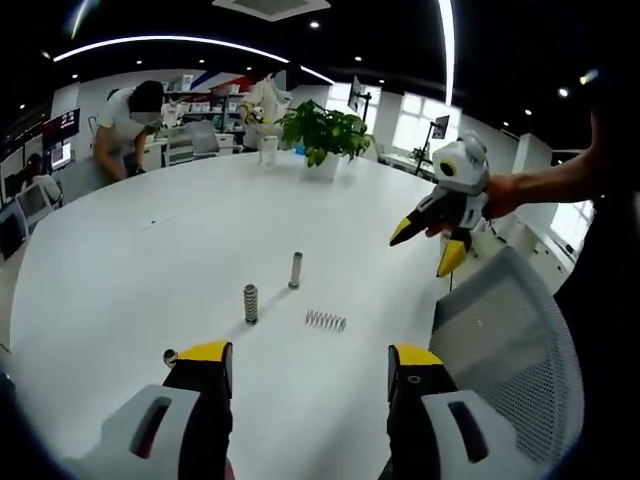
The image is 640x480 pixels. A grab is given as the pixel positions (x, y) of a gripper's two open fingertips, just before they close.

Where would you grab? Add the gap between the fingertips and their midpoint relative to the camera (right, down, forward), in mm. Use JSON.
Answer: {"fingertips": [[275, 274], [314, 270]], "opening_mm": 57, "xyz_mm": [-27, 32, 296]}

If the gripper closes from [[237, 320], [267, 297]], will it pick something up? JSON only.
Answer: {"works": true}

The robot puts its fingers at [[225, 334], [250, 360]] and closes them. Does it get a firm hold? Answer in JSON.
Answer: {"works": false, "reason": "misses"}

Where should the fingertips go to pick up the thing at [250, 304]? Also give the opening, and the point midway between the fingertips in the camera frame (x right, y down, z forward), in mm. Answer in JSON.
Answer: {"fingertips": [[231, 298], [273, 315]], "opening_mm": 57, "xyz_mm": [-73, 66, 230]}

